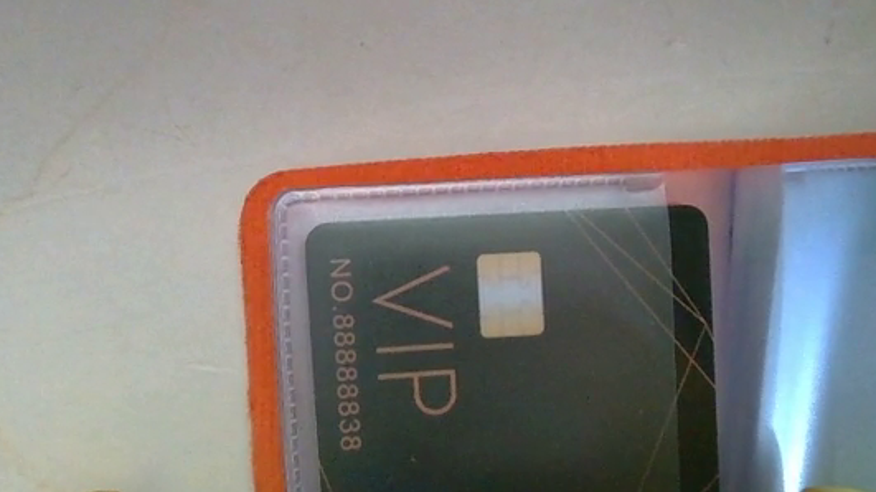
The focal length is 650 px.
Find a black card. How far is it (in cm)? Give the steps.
Pixel: (517, 415)
Opposite edges: (320, 458), (715, 441)
Apparent size = √((715 − 320)² + (458 − 441)²) = 395 px
Real size ≈ 5.6 cm
Distance = focal length × real size / apparent size = 650 × 5.6 / 395 = 9.2 cm
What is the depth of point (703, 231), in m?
0.092
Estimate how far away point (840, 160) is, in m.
0.096
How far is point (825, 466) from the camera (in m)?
0.095
